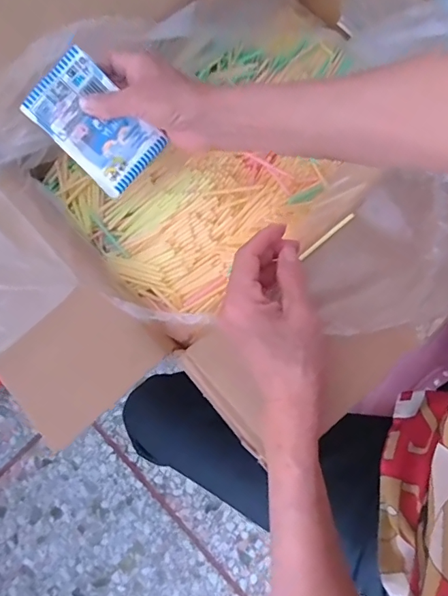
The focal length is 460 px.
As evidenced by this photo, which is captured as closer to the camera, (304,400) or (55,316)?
(304,400)

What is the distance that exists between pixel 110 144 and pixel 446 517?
0.376m

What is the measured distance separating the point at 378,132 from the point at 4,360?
0.352 metres

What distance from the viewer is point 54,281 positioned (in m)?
0.408

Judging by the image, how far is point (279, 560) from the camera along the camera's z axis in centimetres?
29.9

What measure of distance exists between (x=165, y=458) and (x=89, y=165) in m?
0.366

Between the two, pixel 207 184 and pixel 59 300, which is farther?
pixel 207 184

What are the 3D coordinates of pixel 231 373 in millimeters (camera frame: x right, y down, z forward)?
(7, 65, 395)

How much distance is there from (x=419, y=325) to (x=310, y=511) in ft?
0.538

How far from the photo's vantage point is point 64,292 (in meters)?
0.406

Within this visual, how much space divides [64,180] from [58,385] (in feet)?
0.709

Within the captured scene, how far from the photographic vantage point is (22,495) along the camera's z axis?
1075mm

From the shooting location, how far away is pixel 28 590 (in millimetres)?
1048

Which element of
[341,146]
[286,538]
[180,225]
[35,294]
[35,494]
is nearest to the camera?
[286,538]

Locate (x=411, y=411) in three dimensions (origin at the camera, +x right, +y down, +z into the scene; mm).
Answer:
(193, 117, 467)

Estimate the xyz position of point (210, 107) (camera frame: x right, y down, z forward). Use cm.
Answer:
(-1.0, -14.5, 35.2)

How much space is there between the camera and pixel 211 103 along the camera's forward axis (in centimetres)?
35.0

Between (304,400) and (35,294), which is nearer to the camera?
(304,400)

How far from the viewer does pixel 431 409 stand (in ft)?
1.451

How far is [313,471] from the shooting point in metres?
0.304

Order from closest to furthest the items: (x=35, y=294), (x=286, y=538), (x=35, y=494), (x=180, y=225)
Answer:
(x=286, y=538) → (x=35, y=294) → (x=180, y=225) → (x=35, y=494)

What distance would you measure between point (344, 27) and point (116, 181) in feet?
1.049

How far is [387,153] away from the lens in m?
0.324
